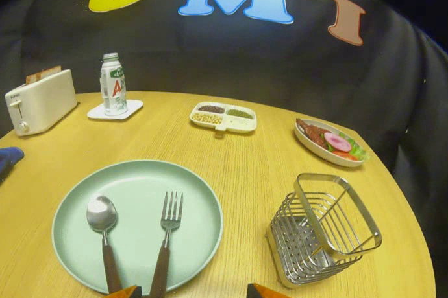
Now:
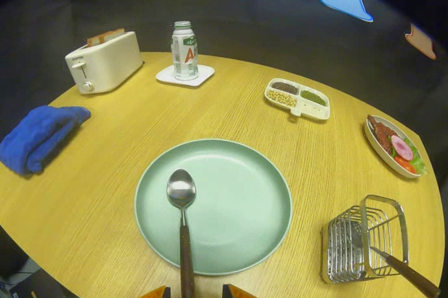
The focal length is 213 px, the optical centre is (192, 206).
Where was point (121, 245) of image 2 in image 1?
[46, 276]
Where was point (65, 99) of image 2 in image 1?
[4, 141]
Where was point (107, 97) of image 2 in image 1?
[41, 138]
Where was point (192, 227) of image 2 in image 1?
[117, 251]
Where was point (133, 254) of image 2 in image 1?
[58, 286]
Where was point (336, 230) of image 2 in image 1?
[281, 230]
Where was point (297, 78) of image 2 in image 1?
[222, 99]
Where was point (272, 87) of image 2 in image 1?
[198, 110]
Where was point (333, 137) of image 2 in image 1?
[263, 145]
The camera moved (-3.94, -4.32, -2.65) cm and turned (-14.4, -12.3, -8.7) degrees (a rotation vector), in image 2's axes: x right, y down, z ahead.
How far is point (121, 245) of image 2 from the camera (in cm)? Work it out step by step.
In image 1: (46, 276)
Lens distortion: too large to triangulate
Estimated depth ≈ 27.1 cm
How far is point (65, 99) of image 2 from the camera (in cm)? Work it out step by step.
In image 1: (4, 141)
Lens distortion: too large to triangulate
Estimated depth ≈ 47.5 cm
